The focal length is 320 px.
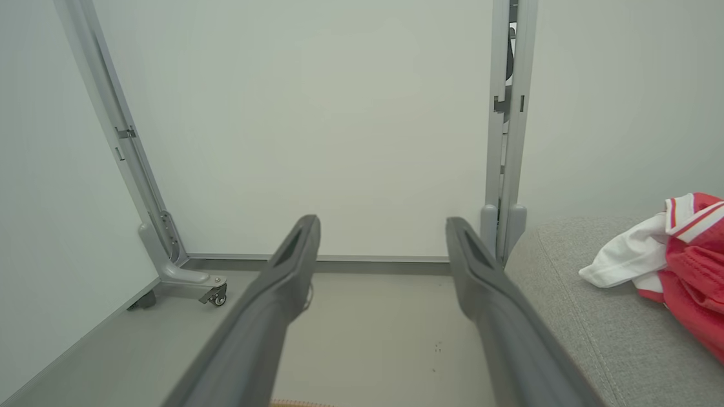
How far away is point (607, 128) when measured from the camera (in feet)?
2.16

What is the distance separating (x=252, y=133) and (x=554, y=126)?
72.9 cm

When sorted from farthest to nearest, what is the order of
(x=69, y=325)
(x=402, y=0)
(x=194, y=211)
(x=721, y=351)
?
(x=194, y=211), (x=69, y=325), (x=402, y=0), (x=721, y=351)

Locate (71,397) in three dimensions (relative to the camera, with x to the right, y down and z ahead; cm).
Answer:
(-66.2, 44.2, 70.6)

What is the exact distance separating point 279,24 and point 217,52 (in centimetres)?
17.4

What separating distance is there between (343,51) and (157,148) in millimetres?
614

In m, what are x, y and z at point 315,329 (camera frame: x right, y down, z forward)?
(-0.116, 0.317, 0.798)

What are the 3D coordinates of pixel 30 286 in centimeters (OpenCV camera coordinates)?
(-68.6, 17.1, 64.2)

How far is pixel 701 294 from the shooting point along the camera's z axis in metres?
0.24

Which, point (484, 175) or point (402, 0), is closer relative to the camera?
point (402, 0)

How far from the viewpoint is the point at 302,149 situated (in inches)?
32.57

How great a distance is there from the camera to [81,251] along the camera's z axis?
2.420ft

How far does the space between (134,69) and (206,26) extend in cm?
25.5

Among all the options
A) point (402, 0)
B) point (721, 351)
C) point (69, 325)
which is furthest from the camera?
point (69, 325)

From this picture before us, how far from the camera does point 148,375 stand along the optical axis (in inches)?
29.09

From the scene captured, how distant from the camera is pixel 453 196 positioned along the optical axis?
799 millimetres

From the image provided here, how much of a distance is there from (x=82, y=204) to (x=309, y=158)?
0.54 metres

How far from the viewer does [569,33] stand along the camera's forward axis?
60.5 centimetres

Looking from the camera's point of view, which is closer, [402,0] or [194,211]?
[402,0]

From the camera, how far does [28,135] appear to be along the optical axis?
630 millimetres

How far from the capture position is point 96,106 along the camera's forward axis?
75.7cm

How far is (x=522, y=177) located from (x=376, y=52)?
447 mm
